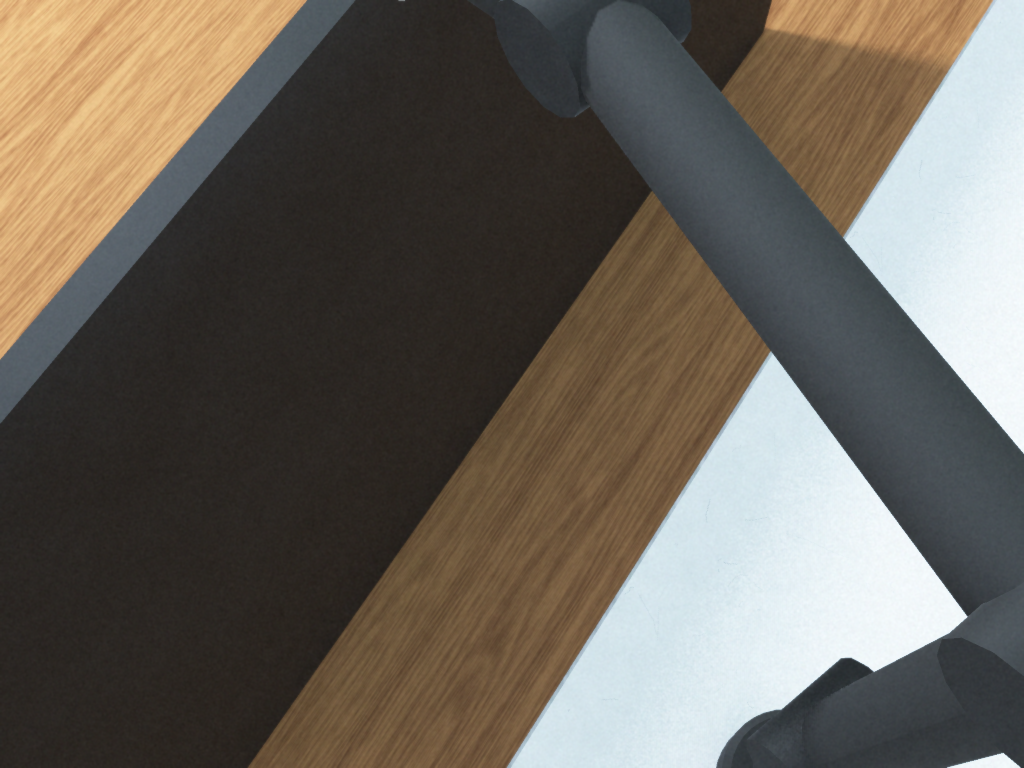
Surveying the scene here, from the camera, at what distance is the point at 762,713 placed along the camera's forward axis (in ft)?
2.458

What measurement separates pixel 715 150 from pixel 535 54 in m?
0.103

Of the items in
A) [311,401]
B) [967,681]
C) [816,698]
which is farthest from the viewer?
[311,401]

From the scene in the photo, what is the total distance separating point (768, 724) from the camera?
636 millimetres

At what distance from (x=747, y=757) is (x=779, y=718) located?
0.373ft

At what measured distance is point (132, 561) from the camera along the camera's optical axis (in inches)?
33.94

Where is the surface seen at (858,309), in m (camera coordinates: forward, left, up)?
(0.447, -0.106, 0.023)

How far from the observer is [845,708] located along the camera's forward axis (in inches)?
21.83

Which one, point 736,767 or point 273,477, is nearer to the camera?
point 736,767

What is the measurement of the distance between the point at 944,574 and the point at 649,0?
0.253 meters

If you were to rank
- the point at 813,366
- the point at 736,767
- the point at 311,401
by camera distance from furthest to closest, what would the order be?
the point at 311,401
the point at 736,767
the point at 813,366

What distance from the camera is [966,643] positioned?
382mm

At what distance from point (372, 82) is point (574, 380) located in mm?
789

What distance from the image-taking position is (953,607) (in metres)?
0.803

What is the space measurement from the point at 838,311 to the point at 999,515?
83mm

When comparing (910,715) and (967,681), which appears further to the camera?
(910,715)

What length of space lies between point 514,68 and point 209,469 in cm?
39.8

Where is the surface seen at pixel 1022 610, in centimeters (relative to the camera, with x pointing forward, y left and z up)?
(37.9, -13.2, -5.9)

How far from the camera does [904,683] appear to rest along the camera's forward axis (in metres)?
0.485

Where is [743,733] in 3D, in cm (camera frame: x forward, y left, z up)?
(74.2, -11.7, -17.7)

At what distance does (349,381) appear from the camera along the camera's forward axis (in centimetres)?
104.5

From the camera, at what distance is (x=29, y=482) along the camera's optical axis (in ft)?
2.277

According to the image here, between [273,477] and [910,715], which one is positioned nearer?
[910,715]
